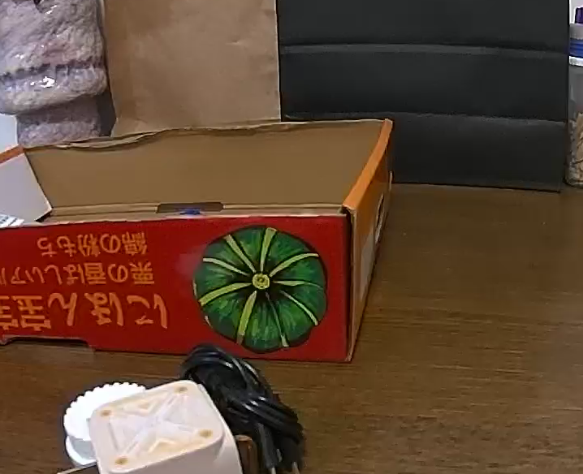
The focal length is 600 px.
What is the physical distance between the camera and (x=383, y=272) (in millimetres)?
356

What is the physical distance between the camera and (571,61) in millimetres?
469

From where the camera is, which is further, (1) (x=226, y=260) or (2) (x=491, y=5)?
(2) (x=491, y=5)

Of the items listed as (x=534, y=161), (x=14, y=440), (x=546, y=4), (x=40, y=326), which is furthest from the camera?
(x=534, y=161)

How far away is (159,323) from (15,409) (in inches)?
3.12

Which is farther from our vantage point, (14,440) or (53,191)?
(53,191)

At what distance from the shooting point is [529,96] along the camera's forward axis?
485 millimetres

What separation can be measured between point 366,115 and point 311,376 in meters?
0.327

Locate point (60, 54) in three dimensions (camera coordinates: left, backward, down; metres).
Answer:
(0.245, -0.594, -0.202)

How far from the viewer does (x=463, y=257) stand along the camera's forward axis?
0.369 m

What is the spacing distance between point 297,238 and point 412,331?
8.5cm

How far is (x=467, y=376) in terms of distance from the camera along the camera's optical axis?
0.812 feet

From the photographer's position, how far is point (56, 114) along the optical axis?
24.54 inches

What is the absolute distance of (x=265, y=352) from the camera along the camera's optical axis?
0.268 metres

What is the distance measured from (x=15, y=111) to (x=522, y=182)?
520 millimetres

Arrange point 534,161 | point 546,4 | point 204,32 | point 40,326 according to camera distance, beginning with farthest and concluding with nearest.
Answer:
point 204,32 → point 534,161 → point 546,4 → point 40,326

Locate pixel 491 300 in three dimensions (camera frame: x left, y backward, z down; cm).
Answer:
(-10.8, -31.2, 3.2)

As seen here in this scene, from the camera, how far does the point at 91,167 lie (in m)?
0.507

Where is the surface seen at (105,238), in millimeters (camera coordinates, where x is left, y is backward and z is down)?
(83, -261, -1)

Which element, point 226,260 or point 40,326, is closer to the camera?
point 226,260

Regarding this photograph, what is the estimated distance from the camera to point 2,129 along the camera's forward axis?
2.523 feet

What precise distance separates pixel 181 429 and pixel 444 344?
5.68 inches

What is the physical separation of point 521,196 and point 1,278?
0.404 metres
